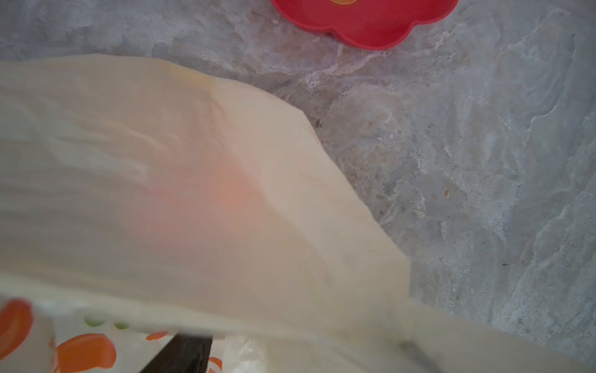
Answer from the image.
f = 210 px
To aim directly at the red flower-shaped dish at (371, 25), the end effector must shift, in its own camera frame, up.
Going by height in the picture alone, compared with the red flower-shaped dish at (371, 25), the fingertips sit lower.
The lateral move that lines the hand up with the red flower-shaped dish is 10.2 cm right.
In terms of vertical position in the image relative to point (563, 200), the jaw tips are further down.
